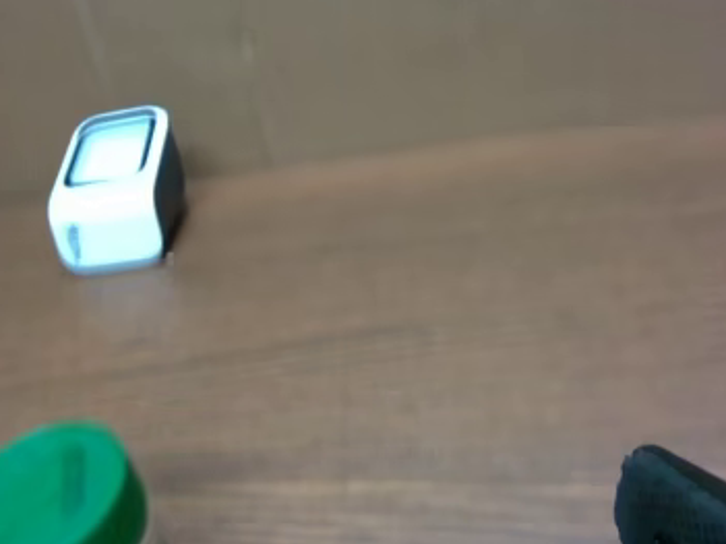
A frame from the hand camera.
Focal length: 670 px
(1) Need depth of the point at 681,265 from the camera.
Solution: 0.411 m.
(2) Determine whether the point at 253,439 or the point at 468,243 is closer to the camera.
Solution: The point at 253,439.
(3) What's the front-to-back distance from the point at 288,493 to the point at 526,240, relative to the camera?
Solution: 0.145 m.
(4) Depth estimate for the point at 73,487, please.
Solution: 0.223 m.
